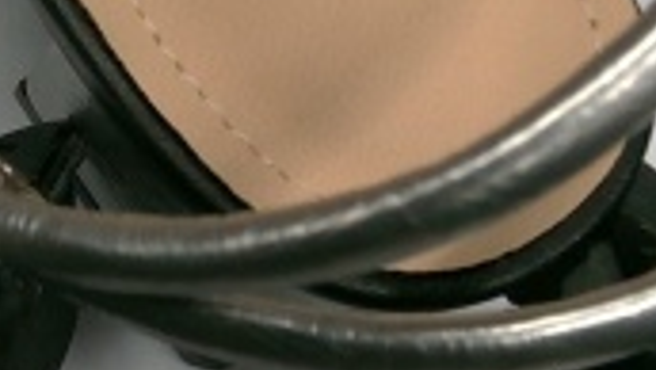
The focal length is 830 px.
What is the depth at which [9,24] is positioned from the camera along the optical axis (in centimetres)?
12.1

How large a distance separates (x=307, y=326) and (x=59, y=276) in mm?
18

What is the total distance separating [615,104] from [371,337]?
0.023m

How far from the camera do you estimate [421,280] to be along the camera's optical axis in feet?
0.229

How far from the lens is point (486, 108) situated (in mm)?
75

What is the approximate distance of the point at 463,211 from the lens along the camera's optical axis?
0.168 feet

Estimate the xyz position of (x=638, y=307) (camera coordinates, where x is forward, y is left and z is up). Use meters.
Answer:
(0.062, -0.022, -0.009)

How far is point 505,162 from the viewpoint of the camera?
5.1 cm

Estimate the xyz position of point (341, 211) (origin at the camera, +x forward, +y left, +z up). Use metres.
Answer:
(0.052, -0.001, -0.002)

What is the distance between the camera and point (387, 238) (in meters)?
0.051

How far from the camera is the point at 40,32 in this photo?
122 millimetres

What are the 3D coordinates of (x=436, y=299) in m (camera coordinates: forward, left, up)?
(0.070, -0.009, -0.009)

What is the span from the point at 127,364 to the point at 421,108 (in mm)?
59

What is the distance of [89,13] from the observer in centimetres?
7.1

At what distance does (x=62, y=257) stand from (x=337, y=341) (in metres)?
0.020

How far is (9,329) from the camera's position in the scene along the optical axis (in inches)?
2.70

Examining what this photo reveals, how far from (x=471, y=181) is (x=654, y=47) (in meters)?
0.013
